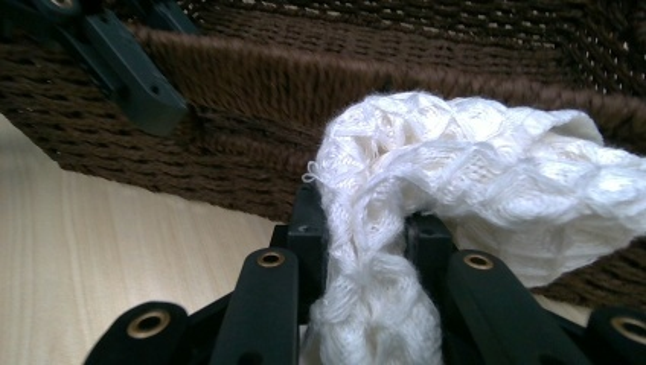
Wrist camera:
what is distance of the spot at x=211, y=125 to the camera -> 15.6 cm
what is distance of the spot at x=338, y=236 to the camera -> 7.8 cm
So which is further, the spot at x=58, y=268 or the spot at x=378, y=44? -> the spot at x=378, y=44
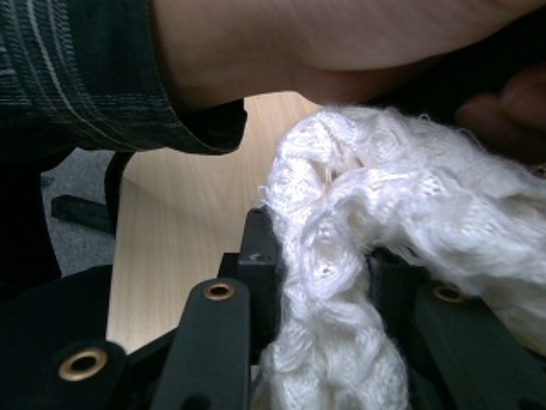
what is distance of the spot at x=65, y=251 to the camera -> 93.9 cm
what is distance of the spot at x=198, y=105 to the camera -> 13.4 cm
So which is further, the spot at x=285, y=219 or the spot at x=209, y=62? -> the spot at x=209, y=62
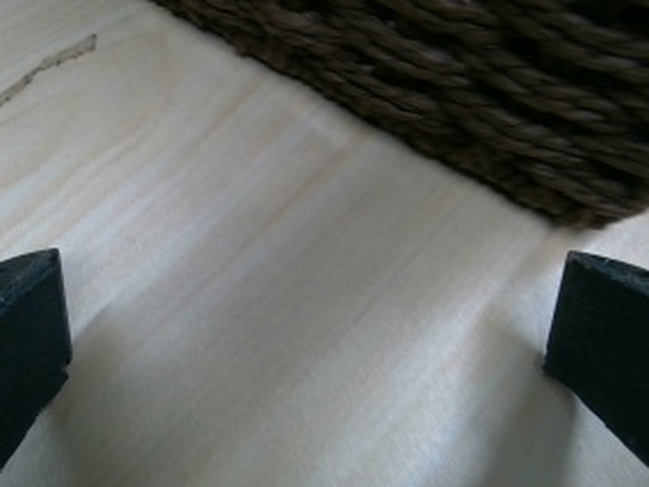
what is distance of the spot at x=203, y=217 to the camera -> 11.1 cm
what is distance of the spot at x=529, y=224 to the camera -> 11.9 cm
So which is further, the spot at x=14, y=463 or the spot at x=247, y=212? -> the spot at x=247, y=212
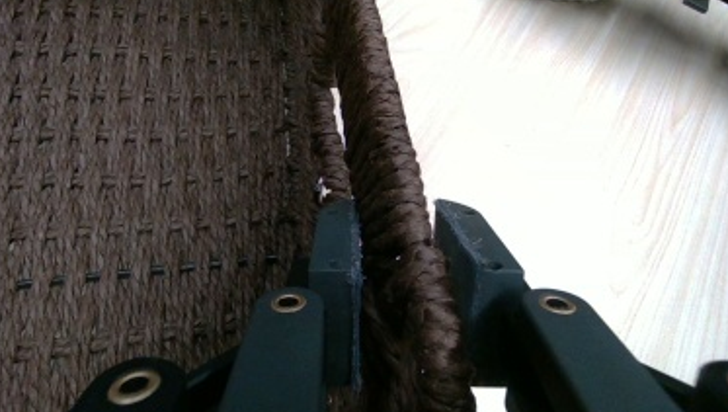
what is distance of the spot at x=233, y=40 to the camera -> 24.2 cm
what is distance of the spot at x=416, y=235 to the camera -> 8.8 cm
So which is further, the spot at x=161, y=40 or the spot at x=467, y=75? -> the spot at x=467, y=75
